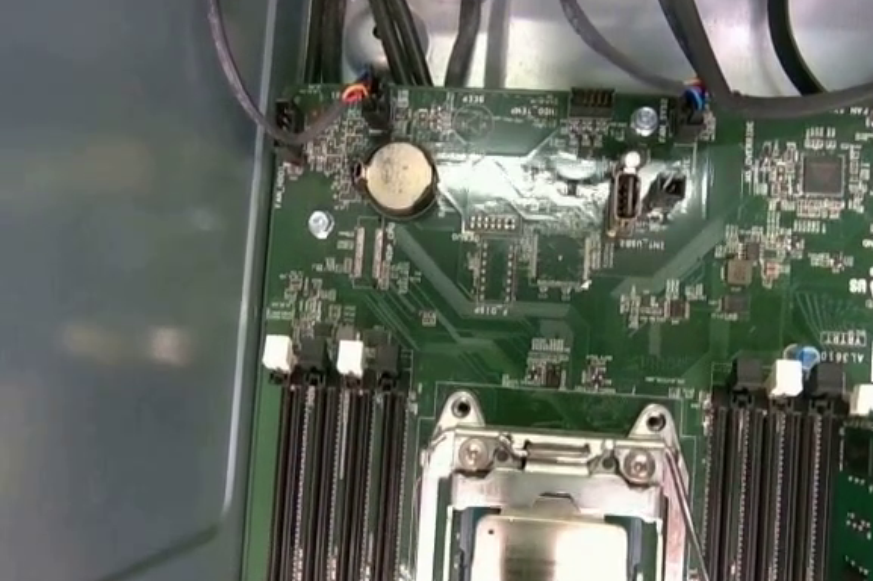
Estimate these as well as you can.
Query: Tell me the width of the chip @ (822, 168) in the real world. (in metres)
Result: 0.012 m
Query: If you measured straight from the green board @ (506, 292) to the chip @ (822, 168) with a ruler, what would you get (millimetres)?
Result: 98 mm
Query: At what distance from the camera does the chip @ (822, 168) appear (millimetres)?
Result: 171 mm
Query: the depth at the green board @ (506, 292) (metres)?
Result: 0.176 m
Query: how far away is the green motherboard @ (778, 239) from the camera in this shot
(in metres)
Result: 0.172 m
